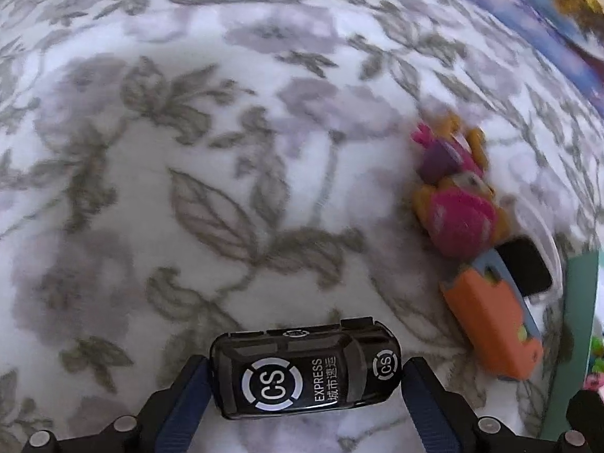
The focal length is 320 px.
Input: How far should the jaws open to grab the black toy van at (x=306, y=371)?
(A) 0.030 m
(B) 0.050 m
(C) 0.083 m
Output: (A)
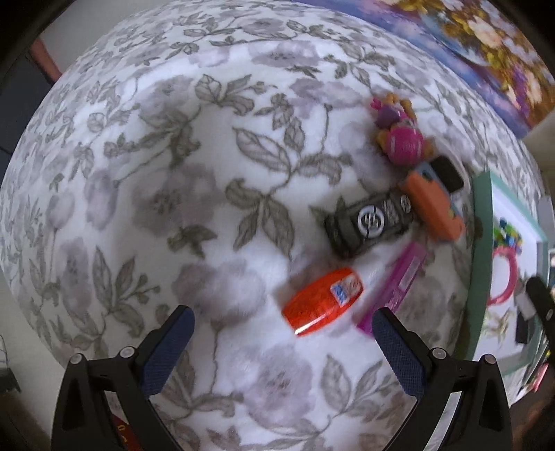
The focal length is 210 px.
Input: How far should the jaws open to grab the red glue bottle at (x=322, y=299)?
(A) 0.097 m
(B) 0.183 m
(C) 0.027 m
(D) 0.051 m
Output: (C)
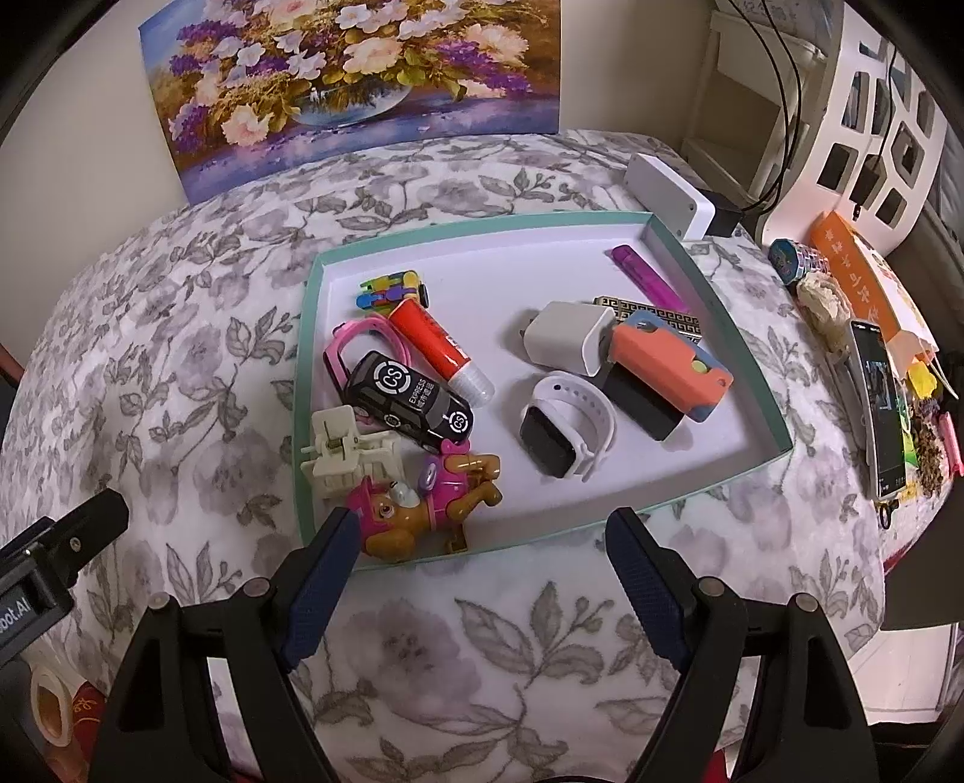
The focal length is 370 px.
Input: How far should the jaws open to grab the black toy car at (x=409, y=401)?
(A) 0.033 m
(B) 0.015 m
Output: (A)
